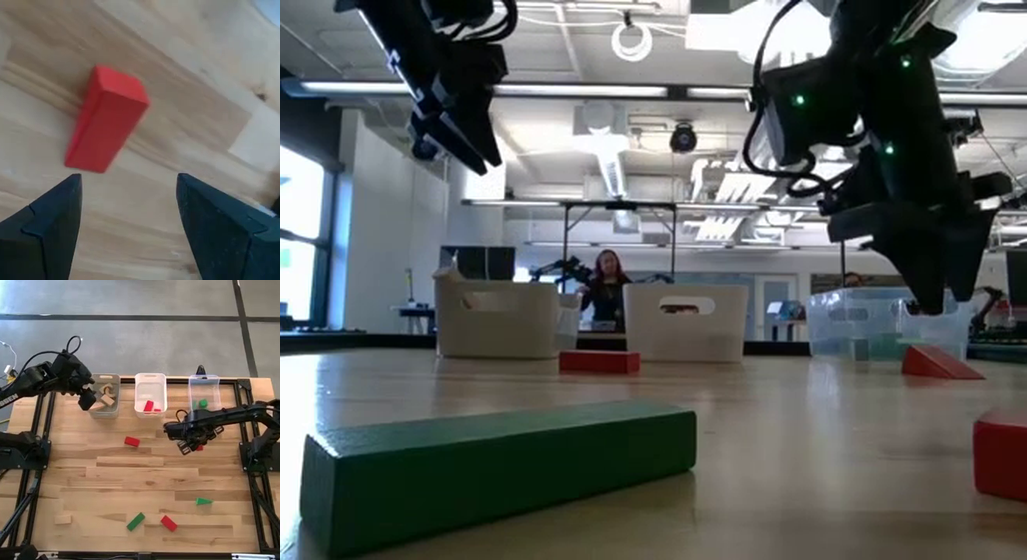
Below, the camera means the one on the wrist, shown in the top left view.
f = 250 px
Is the gripper pointing at the red block @ [104, 117] tightly enough, meaning within 4 cm? True or false?
True.
would 8.4 cm of forward travel leave the gripper short of the red block @ [104, 117]
True or false?
False.
